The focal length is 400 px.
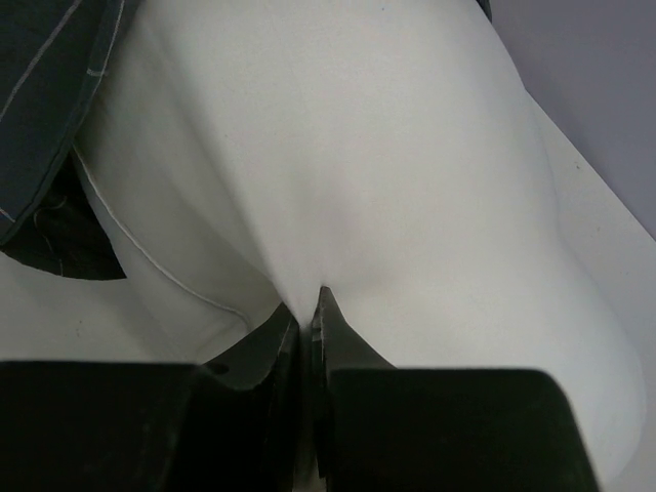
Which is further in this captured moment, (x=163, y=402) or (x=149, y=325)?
(x=149, y=325)

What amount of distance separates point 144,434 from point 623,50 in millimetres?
562

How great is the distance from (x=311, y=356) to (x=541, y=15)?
0.53 metres

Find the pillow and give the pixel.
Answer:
(338, 154)

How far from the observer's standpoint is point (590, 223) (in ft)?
1.59

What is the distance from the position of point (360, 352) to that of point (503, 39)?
21.55 inches

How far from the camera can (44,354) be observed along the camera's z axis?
26.4cm

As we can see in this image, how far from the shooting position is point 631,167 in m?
0.49

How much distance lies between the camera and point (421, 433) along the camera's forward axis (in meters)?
0.03

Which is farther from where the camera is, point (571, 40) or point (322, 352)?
point (571, 40)

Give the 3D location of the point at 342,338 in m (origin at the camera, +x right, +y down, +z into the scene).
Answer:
(0.003, 0.020, 0.095)

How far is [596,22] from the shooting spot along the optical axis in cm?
42.4

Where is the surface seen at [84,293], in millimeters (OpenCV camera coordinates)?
(-173, 29, 282)

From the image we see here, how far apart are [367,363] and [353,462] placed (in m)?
0.05

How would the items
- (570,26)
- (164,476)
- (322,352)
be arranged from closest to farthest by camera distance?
1. (164,476)
2. (322,352)
3. (570,26)

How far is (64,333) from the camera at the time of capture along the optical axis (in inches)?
10.67

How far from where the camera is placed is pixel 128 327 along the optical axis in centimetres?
28.6

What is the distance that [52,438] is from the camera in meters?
0.03
